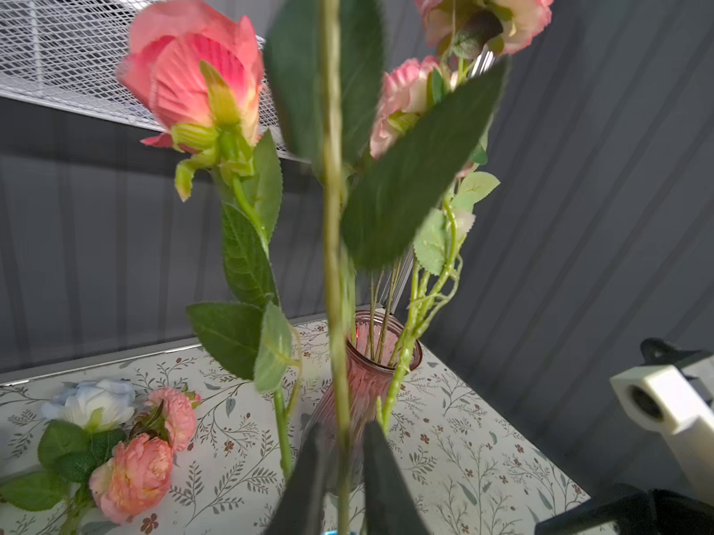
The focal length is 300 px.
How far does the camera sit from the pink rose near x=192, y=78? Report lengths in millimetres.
134 mm
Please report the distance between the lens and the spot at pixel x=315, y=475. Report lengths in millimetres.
71 mm
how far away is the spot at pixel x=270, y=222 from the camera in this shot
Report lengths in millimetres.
149 mm
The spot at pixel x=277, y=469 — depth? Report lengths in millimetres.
399 mm
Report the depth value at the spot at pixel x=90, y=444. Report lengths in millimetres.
326 mm
